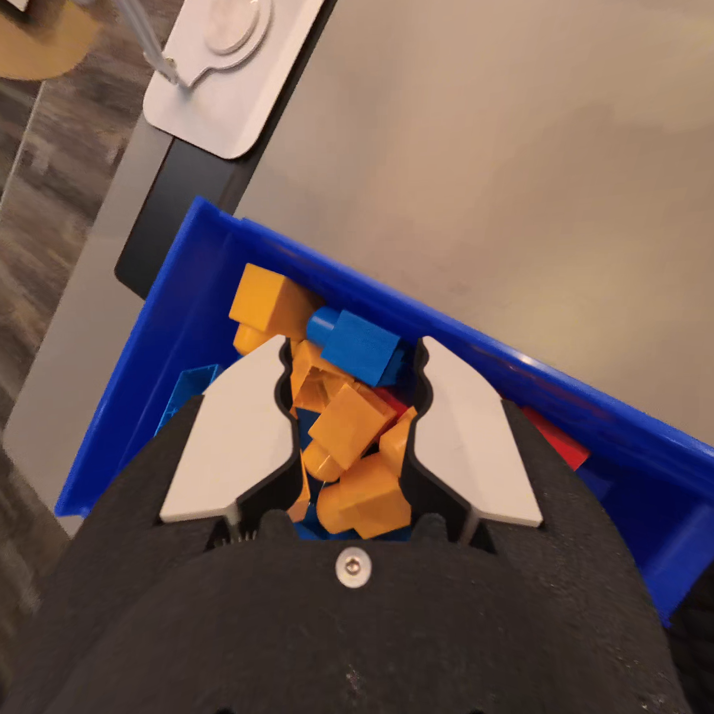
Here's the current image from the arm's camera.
Range to the spot at (368,226)?
Answer: Approximately 9.4 inches.
Please tell me the depth of the spot at (406,302) as seen from the camera.
Answer: Approximately 4.8 inches.
How far is the spot at (678,627) to the spot at (253,339)?
Answer: Approximately 11.0 inches.
Is it the case that the spot at (678,648) lies farther from the camera than the spot at (330,2)? (Y/N)
Answer: N.
